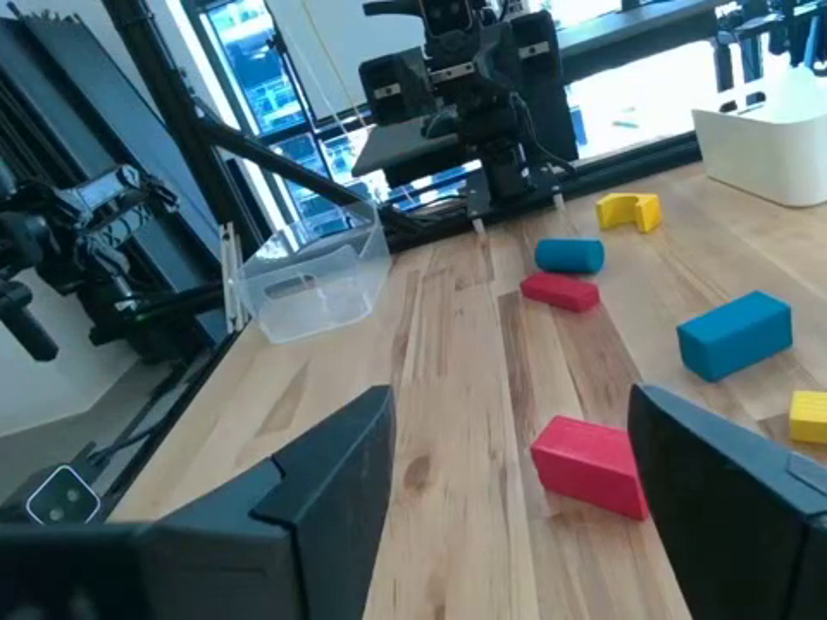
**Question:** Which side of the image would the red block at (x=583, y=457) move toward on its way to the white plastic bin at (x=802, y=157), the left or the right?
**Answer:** Right

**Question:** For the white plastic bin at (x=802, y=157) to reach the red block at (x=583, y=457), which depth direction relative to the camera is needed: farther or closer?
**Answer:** Closer

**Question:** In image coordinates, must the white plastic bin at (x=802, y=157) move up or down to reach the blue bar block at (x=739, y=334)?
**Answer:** Down

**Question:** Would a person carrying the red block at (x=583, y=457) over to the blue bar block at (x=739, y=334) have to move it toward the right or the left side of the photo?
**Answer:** Right

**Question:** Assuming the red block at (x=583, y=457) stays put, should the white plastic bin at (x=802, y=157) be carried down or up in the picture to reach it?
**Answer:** Down

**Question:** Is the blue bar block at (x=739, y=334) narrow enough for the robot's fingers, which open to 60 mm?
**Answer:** Yes

